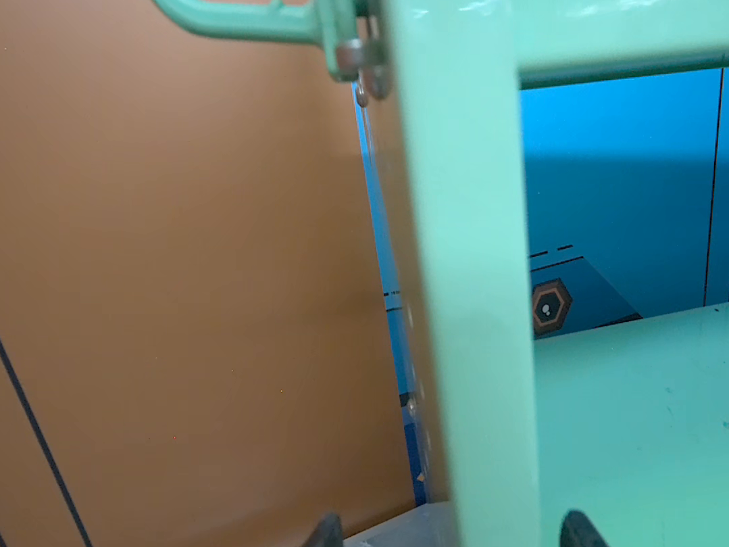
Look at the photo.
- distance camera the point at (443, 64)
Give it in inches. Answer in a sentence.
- It's roughly 2.0 inches from the lens.
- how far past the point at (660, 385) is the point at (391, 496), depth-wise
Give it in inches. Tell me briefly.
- About 6.3 inches.
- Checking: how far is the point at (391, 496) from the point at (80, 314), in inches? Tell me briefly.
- Around 9.4 inches, point to point.
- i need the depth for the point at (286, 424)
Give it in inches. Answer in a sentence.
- I'd say 12.8 inches.
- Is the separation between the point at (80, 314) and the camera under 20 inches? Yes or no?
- Yes.
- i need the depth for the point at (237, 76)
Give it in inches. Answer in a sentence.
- That's 10.5 inches.
